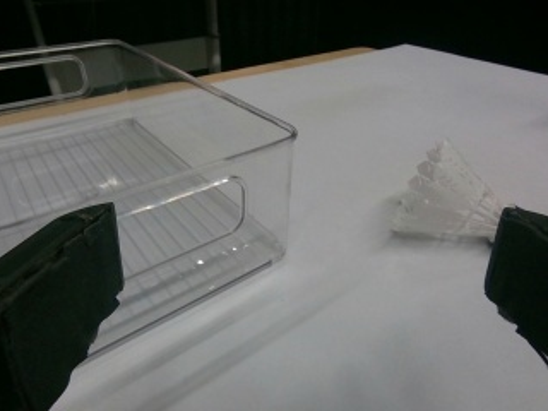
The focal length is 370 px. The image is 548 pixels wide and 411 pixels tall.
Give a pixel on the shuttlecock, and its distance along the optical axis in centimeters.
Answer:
(447, 196), 21.4 centimeters

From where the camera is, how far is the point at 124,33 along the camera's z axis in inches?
45.45

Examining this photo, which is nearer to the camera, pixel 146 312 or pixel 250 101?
pixel 146 312

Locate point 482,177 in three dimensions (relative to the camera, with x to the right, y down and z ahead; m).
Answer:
(0.168, -0.023, 0.302)

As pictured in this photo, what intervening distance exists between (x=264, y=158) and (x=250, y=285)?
0.242ft

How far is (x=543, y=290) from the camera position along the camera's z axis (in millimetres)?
75

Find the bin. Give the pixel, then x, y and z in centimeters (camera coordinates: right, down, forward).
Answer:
(101, 180), at (-13.0, -1.9, 27.9)

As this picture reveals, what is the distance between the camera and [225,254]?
0.610 ft

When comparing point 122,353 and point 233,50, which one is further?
point 233,50

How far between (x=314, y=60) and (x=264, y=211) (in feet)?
1.453

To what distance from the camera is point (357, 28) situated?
45.35 inches

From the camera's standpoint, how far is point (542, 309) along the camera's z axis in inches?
2.96

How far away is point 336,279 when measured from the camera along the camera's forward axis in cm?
20.6

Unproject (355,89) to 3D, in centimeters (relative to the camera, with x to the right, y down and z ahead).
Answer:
(10.0, -14.2, 45.7)

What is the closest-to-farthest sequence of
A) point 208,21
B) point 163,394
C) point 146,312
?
point 163,394
point 146,312
point 208,21

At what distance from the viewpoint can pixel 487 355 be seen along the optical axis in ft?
0.564

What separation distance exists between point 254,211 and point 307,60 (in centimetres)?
44.2

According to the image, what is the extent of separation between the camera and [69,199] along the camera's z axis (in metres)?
0.256

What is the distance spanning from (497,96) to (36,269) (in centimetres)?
52.6
